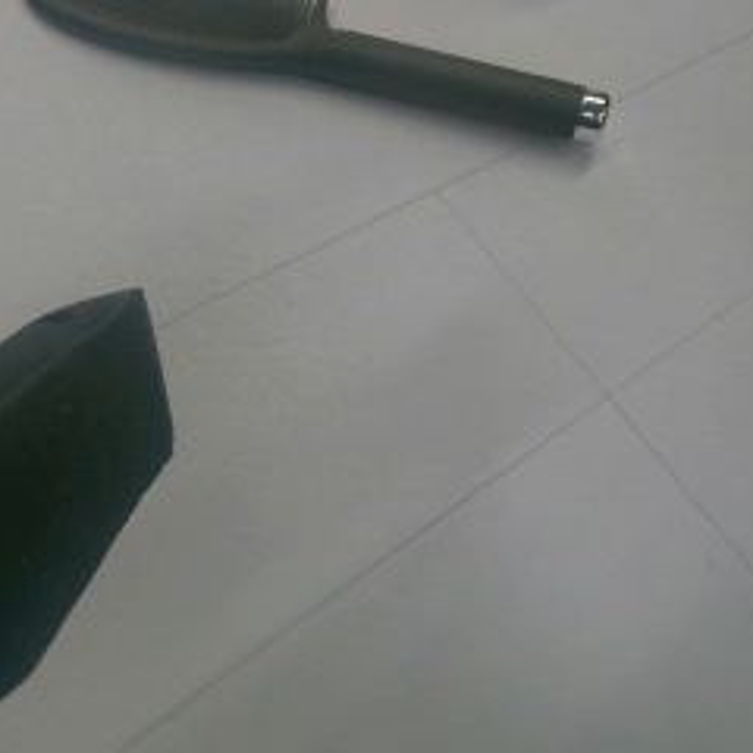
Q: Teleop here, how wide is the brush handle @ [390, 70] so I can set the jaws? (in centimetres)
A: Roughly 1.8 cm.
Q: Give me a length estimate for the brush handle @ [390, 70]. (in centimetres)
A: 10.8 cm, roughly.
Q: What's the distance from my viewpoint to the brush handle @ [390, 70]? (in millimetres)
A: Roughly 241 mm.
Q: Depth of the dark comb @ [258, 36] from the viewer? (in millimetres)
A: That's 245 mm.
